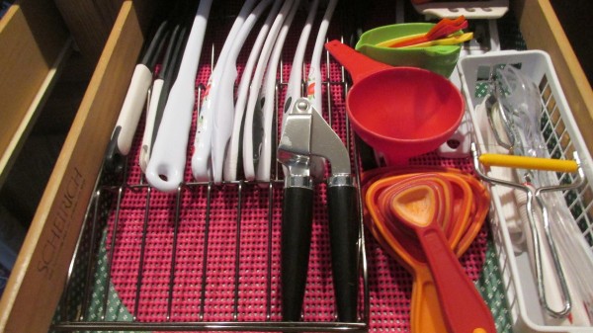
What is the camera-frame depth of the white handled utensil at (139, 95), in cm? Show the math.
Edges: (162, 22), (114, 169)
Physical span across the view ≈ 19.2 cm
Span in pixels = √((162 − 114)² + (169 − 22)²) = 155 px
Focal length ≈ 440 px
Depth = focal length × physical span / span in pixels = 440 × 19.2 / 155 = 54.5 cm
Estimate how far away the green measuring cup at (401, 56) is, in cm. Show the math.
Edges: (360, 35), (459, 57)
Physical span across the view ≈ 12.1 cm
Span in pixels = √((459 − 360)² + (57 − 35)²) = 101 px
Depth = focal length × physical span / span in pixels = 440 × 12.1 / 101 = 52.7 cm
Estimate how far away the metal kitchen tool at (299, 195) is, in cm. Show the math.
Edges: (295, 101), (299, 320)
Physical span across the view ≈ 21.2 cm
Span in pixels = √((299 − 295)² + (320 − 101)²) = 219 px
Depth = focal length × physical span / span in pixels = 440 × 21.2 / 219 = 42.6 cm
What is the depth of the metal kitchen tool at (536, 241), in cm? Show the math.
Edges: (551, 158), (551, 316)
Physical span across the view ≈ 15.5 cm
Span in pixels = 316 − 158 = 158 px
Depth = focal length × physical span / span in pixels = 440 × 15.5 / 158 = 43.2 cm
